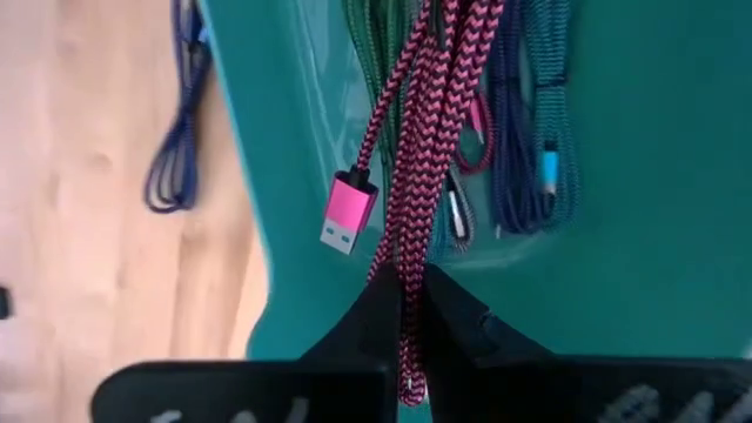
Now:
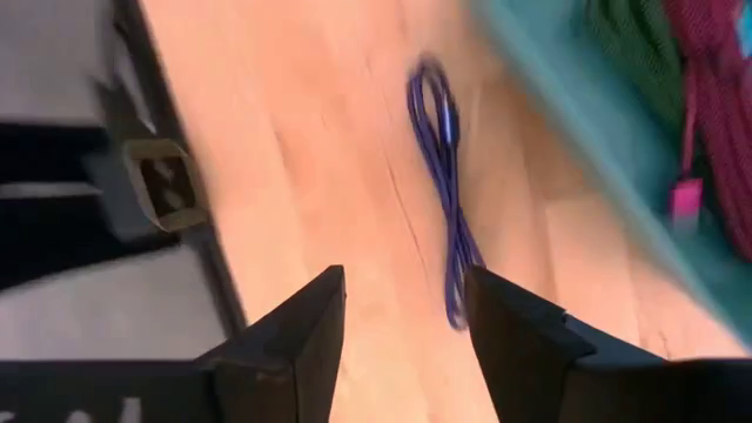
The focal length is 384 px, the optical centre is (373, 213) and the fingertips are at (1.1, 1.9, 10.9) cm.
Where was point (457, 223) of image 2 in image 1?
[182, 111]
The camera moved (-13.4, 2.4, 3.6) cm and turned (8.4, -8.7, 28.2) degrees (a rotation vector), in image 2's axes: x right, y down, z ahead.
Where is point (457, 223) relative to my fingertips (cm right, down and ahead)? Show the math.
In image 1: (182, 111)
Lens distortion: small
With the camera's turn undone = (182, 111) rotated by (-8.4, 8.7, -28.2) degrees = (240, 252)
Shift in x = 240 - 457 = -217 px
Pixels from centre = 240 - 373 = -133 px
Depth = (focal length * move right - pixels from centre * move ahead) / shift = (384 * (-13.4) - (-133) * 3.6) / (-217) = (-5145.6 - (-478.8)) / (-217) = -4666.8 / (-217) = 21.5 cm
Right of the camera = (x - centre x) * depth / focal length = (457 - 373) * 21.5 / 384 = 4.7 cm
Down from the camera = (y - centre y) * depth / focal length = (223 - 213) * 21.5 / 384 = 0.6 cm
Offset = (right, down, depth) - fingertips = (4.7, 0.6, 21.5) - (1.1, 1.9, 10.9) = (3.6, -1.3, 10.6) cm
Between the fingers? no
